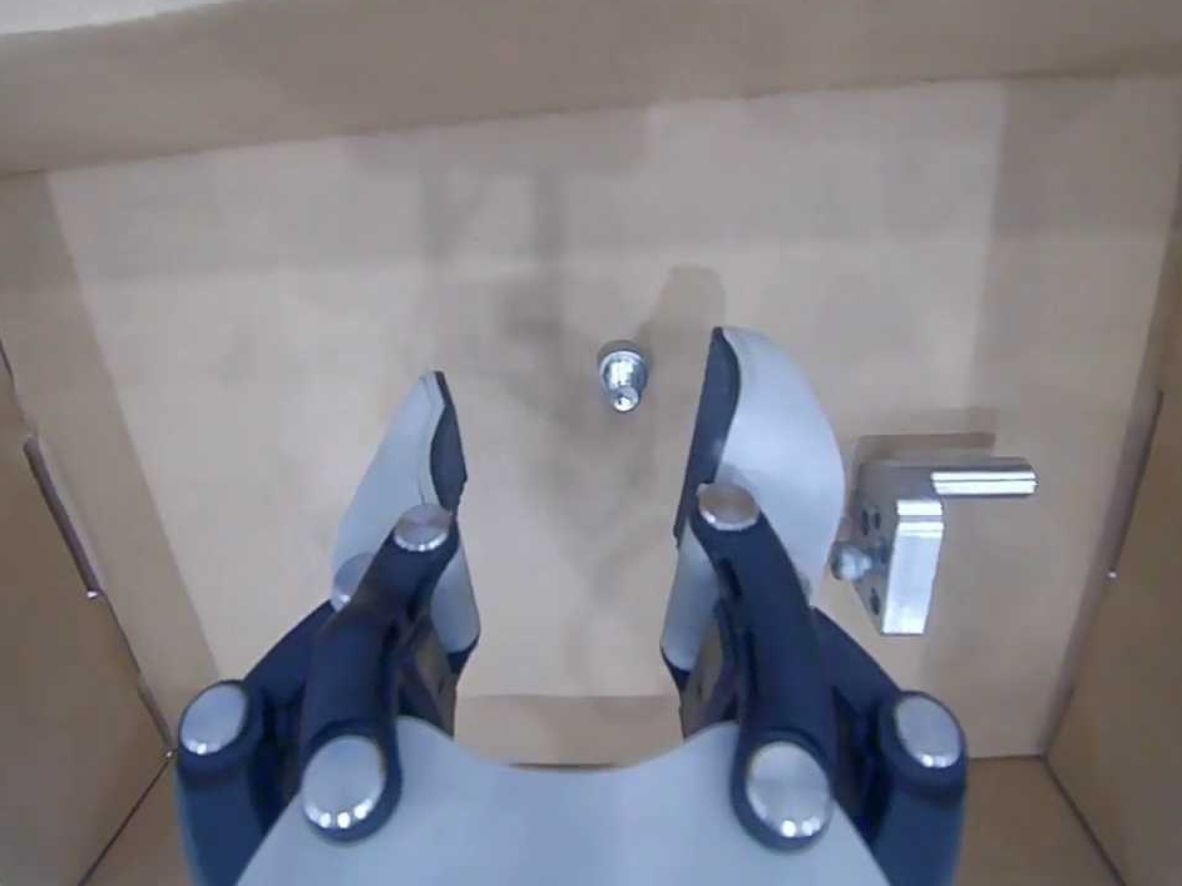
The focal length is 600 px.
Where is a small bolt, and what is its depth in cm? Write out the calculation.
Position in the image: (622, 379)
Endpoints: (623, 341), (623, 412)
Size in the image = 412 - 341 = 71 px
Physical size: about 1.7 cm
Depth = focal length * physical size / size in the image = 600 * 1.7 / 71 = 14.4 cm
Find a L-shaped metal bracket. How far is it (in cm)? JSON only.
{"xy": [910, 535], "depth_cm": 13.4}
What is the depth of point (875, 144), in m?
0.127
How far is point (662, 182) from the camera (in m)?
0.132
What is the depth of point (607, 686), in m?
0.183
